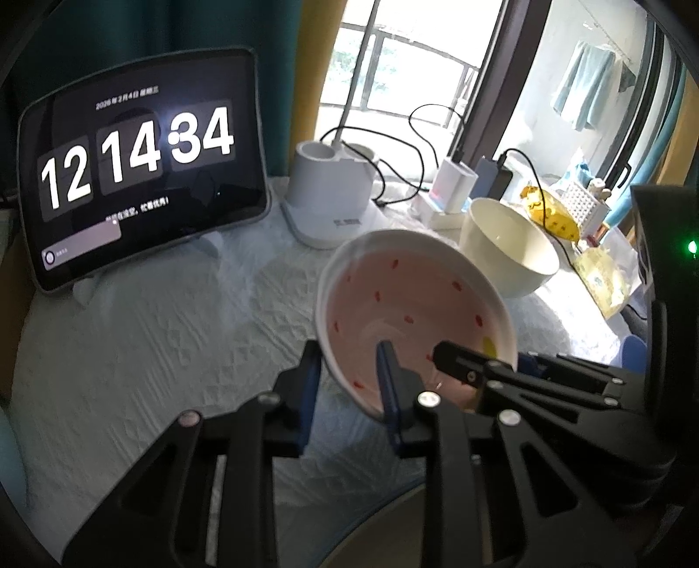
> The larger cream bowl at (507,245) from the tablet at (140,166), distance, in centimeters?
38.5
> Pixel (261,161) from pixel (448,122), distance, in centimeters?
219.4
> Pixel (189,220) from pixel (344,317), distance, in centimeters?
15.5
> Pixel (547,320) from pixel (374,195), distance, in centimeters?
26.4
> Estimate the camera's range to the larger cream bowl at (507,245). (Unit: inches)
11.0
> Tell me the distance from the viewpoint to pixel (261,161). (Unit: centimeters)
21.7
